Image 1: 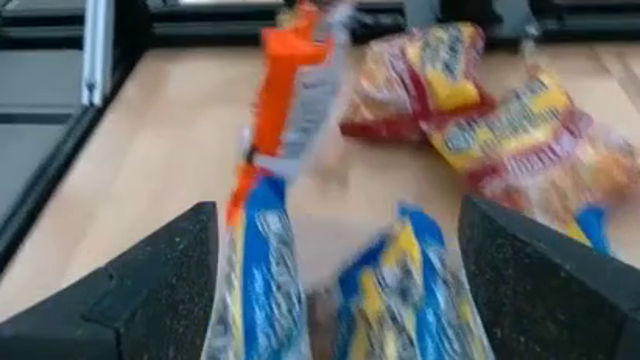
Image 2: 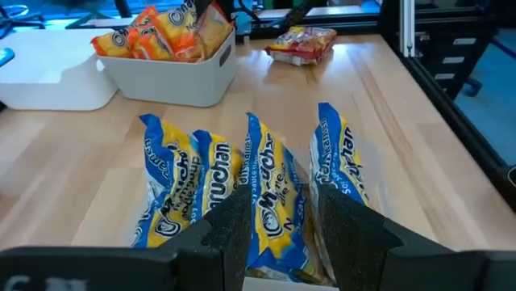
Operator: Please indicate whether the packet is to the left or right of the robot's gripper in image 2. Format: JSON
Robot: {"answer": "left"}
